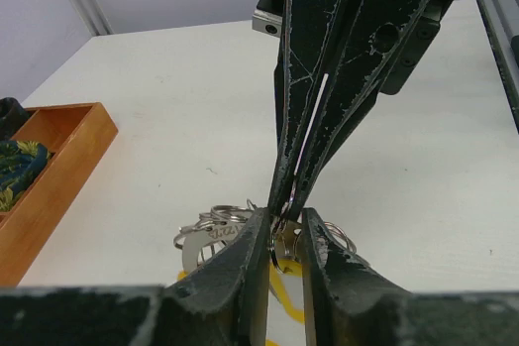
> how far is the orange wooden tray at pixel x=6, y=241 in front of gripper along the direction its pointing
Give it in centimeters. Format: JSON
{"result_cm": 8.7}
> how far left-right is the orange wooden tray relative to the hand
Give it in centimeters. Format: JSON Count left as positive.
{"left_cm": 25.0}
